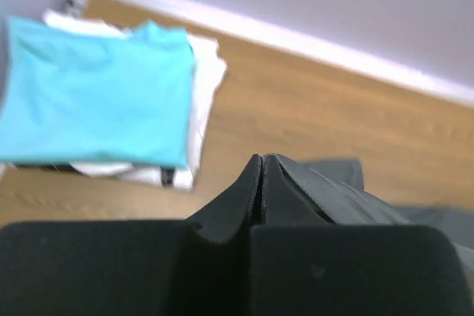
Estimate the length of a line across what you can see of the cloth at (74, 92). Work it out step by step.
Real size: about 22.9 cm
Edges: (7, 90), (190, 97)
Size in the image = sqrt((190 - 7)^2 + (97 - 90)^2) = 183 px
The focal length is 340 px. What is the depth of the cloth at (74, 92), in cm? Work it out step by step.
Depth = focal length * real size / size in the image = 340 * 22.9 / 183 = 42.5 cm
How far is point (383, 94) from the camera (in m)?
0.602
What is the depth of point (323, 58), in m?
0.600
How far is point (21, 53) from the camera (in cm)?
43.5
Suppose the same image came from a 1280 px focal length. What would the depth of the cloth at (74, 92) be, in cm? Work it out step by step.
Depth = focal length * real size / size in the image = 1280 * 22.9 / 183 = 160.2 cm
